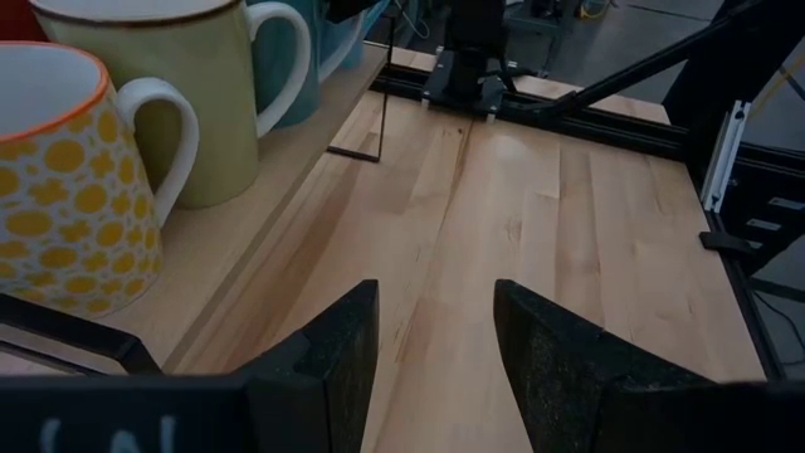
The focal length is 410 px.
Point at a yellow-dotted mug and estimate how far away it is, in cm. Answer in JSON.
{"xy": [82, 212], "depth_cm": 15.9}
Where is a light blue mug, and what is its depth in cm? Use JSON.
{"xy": [272, 45], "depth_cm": 26.0}
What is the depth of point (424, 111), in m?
0.654
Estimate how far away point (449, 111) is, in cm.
66.2
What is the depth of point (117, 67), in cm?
18.6
